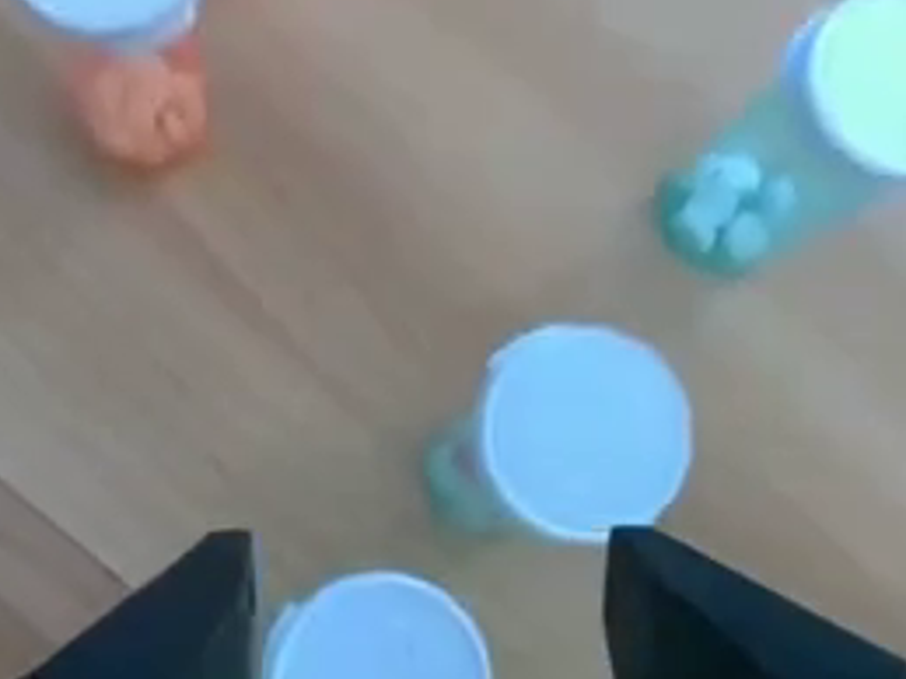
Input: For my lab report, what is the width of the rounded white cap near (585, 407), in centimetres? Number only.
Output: 2.7
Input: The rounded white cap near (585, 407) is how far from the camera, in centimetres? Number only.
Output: 13.9
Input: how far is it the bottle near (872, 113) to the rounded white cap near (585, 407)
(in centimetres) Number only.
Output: 5.5
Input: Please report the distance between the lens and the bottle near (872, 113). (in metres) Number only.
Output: 0.147
